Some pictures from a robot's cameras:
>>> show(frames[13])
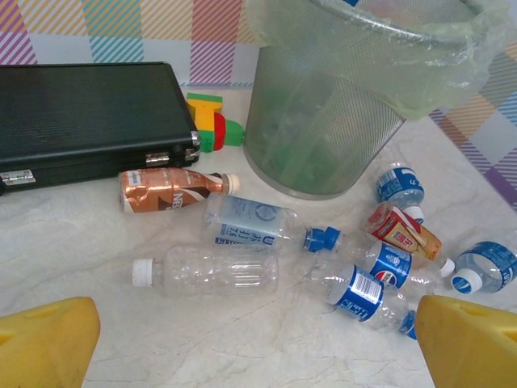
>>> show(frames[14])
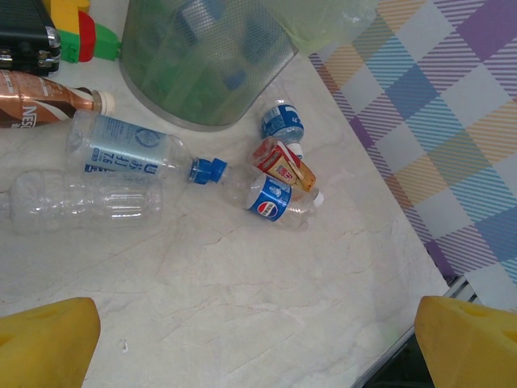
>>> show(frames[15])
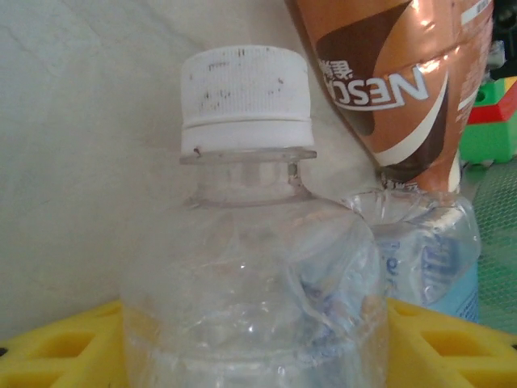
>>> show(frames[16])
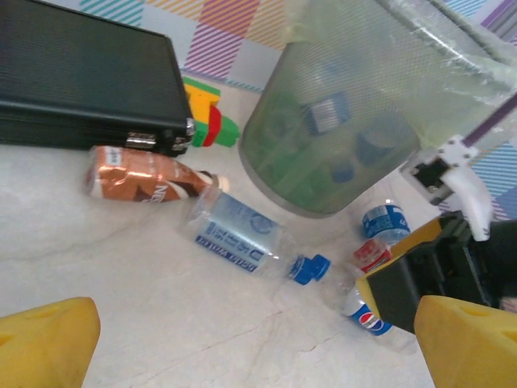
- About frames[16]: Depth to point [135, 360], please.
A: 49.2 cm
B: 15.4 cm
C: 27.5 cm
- C
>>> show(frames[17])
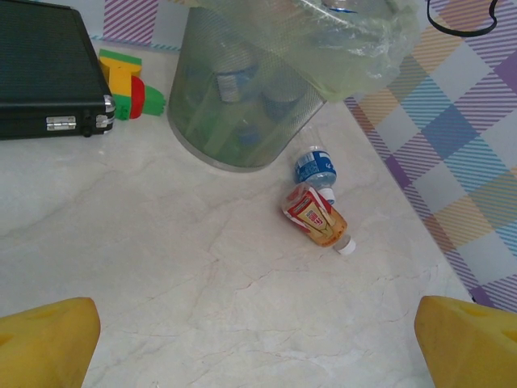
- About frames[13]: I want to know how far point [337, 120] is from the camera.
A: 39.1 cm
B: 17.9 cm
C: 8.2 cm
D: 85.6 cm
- A
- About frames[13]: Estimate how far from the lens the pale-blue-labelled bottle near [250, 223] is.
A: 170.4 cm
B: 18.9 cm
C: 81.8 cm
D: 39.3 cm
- D
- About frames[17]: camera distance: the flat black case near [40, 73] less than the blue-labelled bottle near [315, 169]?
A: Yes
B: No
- A
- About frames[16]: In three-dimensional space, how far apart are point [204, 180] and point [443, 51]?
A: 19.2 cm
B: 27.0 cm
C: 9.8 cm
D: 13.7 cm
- B
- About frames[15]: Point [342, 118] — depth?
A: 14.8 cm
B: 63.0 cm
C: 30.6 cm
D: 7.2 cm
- A
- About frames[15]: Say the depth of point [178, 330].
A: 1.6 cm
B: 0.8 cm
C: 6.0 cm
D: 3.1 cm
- C
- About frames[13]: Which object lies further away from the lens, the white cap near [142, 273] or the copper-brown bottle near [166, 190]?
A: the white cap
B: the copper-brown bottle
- B
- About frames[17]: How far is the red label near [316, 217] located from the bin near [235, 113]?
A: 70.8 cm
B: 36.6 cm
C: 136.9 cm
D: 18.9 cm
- D
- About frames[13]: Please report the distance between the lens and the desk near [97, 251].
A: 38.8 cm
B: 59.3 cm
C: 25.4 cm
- A
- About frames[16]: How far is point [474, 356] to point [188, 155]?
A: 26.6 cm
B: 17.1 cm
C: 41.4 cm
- C
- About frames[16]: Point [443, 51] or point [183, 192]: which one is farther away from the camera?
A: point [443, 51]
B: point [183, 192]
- B
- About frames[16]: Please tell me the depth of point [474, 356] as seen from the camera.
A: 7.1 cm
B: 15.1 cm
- A
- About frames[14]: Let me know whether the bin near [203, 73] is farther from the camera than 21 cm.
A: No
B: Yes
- B
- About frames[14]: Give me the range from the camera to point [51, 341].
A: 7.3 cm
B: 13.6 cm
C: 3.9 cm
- A
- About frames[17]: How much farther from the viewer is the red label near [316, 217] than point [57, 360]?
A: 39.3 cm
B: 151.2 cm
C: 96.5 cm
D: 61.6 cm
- A
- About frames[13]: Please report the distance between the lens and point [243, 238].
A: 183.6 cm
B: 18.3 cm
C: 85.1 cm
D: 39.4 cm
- D
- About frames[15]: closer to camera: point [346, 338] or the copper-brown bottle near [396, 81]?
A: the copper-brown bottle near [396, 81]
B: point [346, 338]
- B
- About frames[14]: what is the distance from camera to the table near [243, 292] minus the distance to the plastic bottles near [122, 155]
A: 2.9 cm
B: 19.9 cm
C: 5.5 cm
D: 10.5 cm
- C
